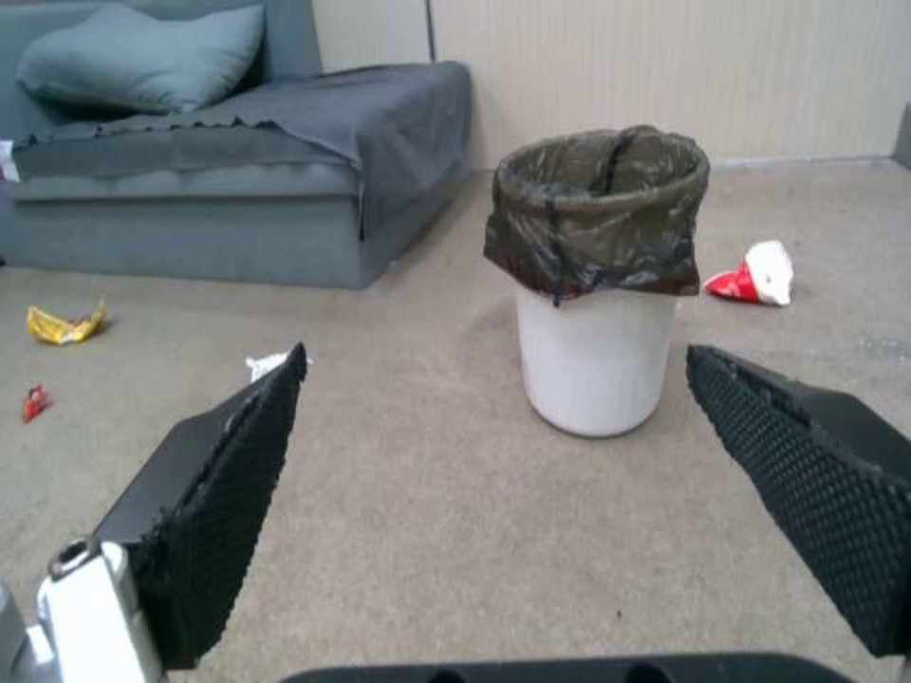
Q1. Would the trash bin at pixel (593,219) make it through a 17 cm-wide passage? (yes/no)
A1. no

Q2. Could you estimate how far the yellow wrapper at pixel (55,330) is from the camera? Give it in centimetres.
A2. It's 109.9 cm away.

Q3. Can you tell how far the trash bin at pixel (593,219) is from the camera? Give it in centimetres.
A3. Looks like 50.5 cm.

